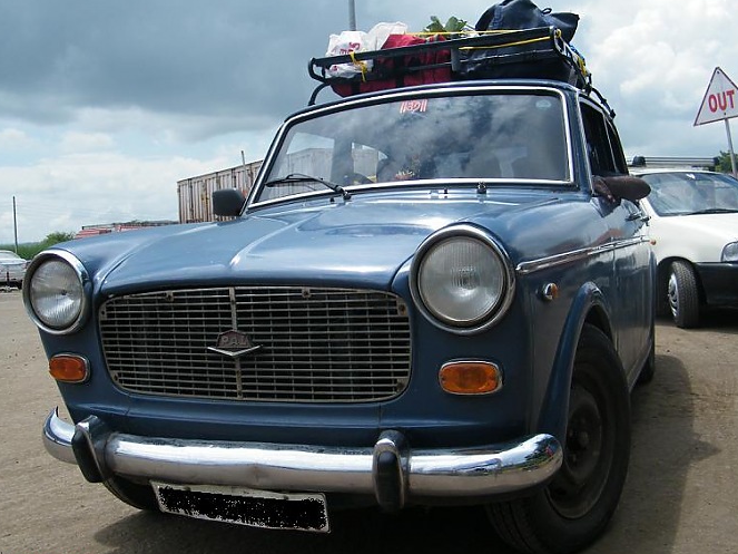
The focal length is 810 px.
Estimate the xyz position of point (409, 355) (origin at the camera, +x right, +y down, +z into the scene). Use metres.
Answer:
(0.12, 0.23, 2.39)

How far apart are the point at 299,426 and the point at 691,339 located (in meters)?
5.26

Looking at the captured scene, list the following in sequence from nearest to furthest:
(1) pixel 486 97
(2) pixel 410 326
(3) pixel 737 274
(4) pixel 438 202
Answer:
1. (2) pixel 410 326
2. (4) pixel 438 202
3. (1) pixel 486 97
4. (3) pixel 737 274

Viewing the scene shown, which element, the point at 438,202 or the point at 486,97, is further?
the point at 486,97

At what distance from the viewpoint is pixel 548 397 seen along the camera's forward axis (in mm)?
2453

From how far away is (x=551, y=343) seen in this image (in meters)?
2.50

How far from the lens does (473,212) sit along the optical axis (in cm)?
288

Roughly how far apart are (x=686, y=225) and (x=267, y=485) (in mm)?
6094

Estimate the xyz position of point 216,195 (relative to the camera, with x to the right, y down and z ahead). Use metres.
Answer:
(-0.80, -0.42, 4.23)

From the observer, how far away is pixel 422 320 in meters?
2.36

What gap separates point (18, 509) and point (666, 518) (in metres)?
2.68

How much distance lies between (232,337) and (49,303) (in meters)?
0.77

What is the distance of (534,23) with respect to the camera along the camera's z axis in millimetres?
4941

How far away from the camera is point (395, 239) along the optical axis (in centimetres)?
257

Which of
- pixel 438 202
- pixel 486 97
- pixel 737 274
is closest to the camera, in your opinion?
pixel 438 202

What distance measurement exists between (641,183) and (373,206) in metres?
1.22

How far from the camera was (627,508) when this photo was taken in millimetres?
3156

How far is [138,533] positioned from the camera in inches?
127

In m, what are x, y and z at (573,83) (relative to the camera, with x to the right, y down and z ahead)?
(1.20, -1.13, 4.70)

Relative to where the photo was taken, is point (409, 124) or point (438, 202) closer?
point (438, 202)

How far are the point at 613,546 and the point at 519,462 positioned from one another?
80 centimetres

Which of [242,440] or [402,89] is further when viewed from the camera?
[402,89]

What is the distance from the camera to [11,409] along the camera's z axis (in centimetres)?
553
